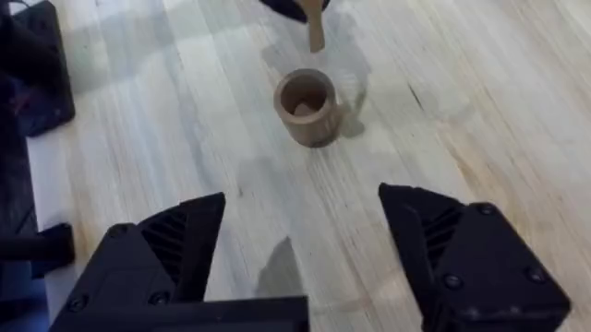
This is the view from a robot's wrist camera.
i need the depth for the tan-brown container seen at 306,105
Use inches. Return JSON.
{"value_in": 14.1}
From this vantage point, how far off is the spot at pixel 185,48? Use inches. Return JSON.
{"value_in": 16.7}
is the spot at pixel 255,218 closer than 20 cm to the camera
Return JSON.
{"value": false}
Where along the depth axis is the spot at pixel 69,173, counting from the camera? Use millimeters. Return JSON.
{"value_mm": 401}
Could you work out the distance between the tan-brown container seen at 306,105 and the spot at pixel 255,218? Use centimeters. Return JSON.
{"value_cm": 13.0}
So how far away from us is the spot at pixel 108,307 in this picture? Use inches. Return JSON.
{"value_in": 4.0}
